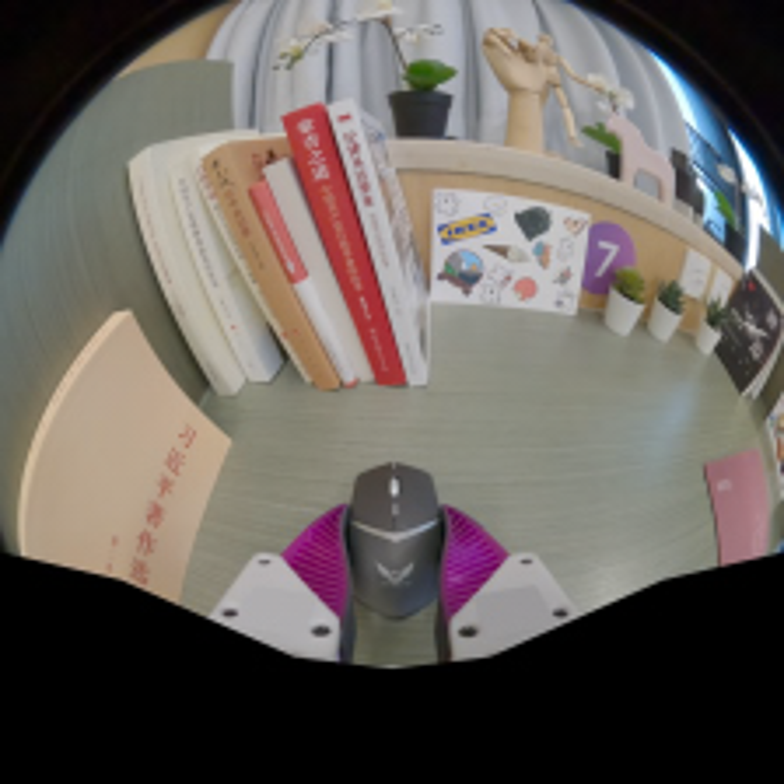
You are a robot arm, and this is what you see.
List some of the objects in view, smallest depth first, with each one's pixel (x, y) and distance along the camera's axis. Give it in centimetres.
- brown book: [232, 173], 14.1 cm
- red book: [320, 166], 14.8 cm
- white book: [281, 176], 15.3 cm
- white book: [379, 197], 16.7 cm
- white book: [176, 257], 18.1 cm
- white book: [232, 299], 22.6 cm
- small potted plant: [624, 302], 30.8 cm
- purple round card: [610, 250], 30.9 cm
- sticker sheet: [491, 250], 33.7 cm

